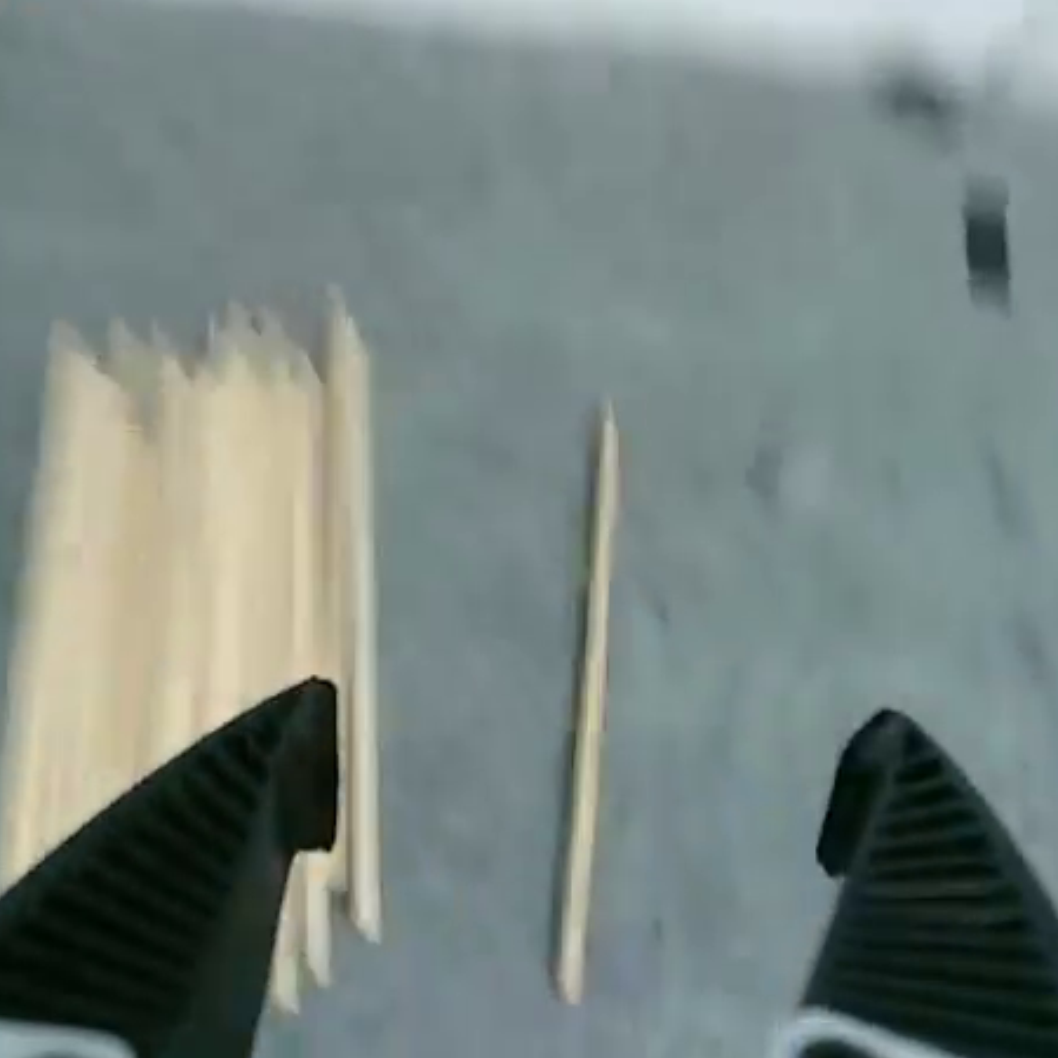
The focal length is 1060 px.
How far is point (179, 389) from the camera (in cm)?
34.0
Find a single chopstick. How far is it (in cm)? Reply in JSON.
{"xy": [598, 584], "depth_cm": 34.7}
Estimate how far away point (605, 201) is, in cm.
40.5
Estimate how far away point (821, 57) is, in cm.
45.5
